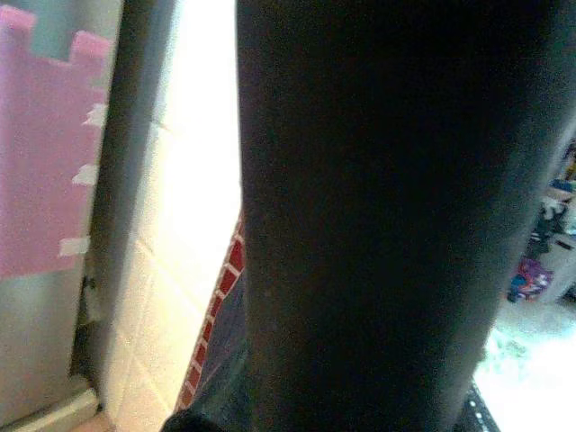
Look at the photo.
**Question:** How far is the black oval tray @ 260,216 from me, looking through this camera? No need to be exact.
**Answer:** The camera can't see the black oval tray from here.

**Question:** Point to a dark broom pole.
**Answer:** 386,216

